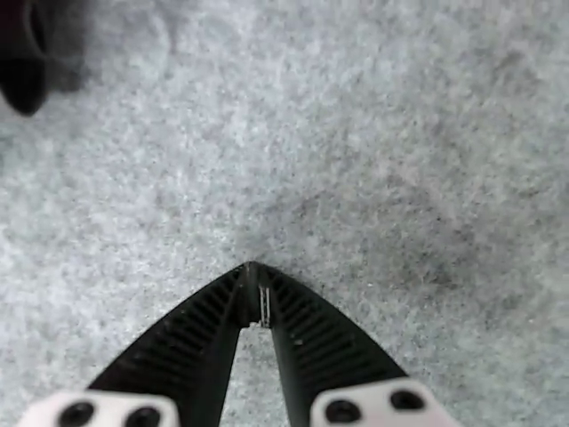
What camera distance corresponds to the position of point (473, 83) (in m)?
0.11

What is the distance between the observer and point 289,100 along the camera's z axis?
108mm

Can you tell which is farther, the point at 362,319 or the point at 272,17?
the point at 362,319

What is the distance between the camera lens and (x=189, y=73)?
10.6 cm

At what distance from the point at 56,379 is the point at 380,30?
14.5 cm

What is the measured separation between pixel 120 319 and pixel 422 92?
0.363ft

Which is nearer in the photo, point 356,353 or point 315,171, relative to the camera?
point 356,353

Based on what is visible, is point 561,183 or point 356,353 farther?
point 561,183

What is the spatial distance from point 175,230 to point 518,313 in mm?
107

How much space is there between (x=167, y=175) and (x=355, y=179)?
0.05 m

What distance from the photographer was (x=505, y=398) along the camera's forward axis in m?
0.13

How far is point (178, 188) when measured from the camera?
0.377ft

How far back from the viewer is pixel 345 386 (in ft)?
0.26

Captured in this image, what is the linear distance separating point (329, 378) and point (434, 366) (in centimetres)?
6.4

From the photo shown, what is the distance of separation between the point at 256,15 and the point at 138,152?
1.88 inches

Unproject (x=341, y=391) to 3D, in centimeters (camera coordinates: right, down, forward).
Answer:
(1.3, 3.4, 7.7)

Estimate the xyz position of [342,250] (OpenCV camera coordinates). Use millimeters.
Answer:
(20, 12, 120)

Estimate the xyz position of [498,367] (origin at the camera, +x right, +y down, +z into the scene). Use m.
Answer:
(0.072, 0.051, 0.130)

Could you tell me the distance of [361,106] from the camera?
0.355ft

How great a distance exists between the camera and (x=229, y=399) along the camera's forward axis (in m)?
0.14

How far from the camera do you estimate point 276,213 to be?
11.7 cm
